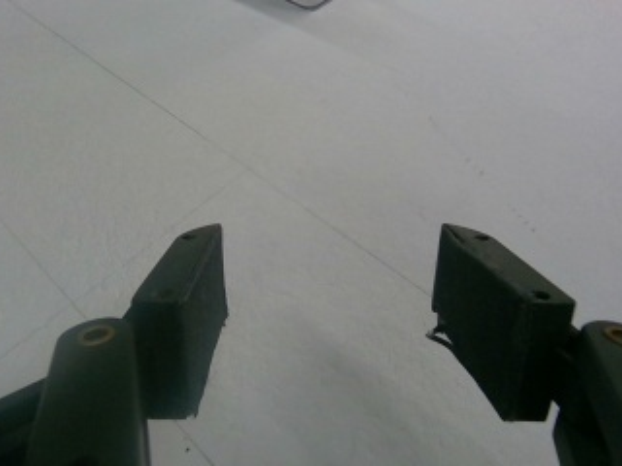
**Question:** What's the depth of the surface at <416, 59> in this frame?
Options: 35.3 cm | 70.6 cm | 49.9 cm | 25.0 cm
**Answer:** 25.0 cm

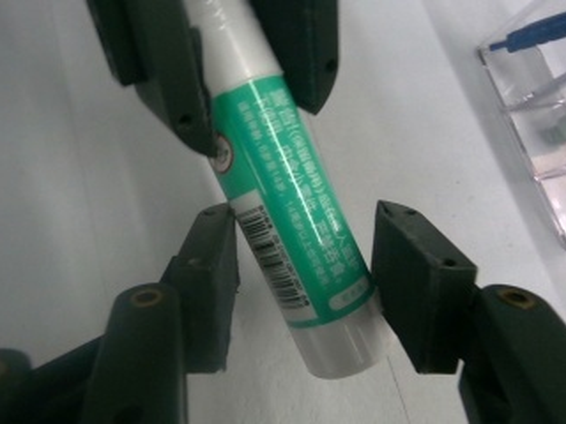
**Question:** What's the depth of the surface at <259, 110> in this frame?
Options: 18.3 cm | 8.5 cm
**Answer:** 8.5 cm

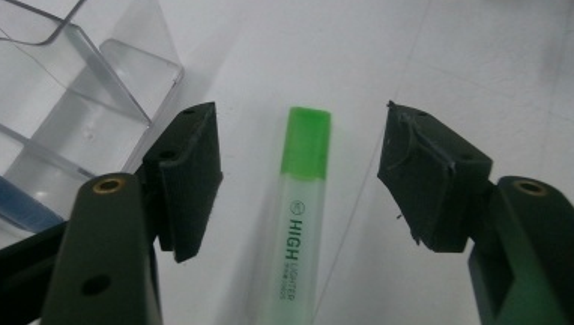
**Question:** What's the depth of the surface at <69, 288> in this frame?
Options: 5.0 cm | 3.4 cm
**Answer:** 5.0 cm

